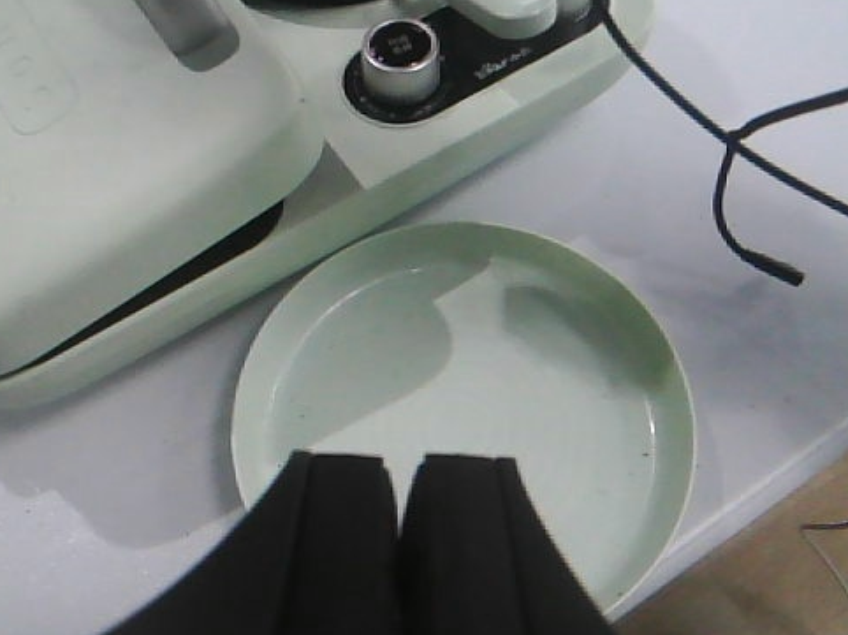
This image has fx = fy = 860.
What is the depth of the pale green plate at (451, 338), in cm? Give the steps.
True span ≈ 18.2 cm
Edges: (260, 329), (691, 459)
Apparent span = sqrt((691 - 260)^2 + (459 - 329)^2) = 450 px
Distance = focal length * true span / apparent span = 860 * 18.2 / 450 = 34.8 cm
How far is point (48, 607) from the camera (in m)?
0.336
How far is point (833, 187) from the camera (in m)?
0.418
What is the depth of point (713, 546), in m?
0.339
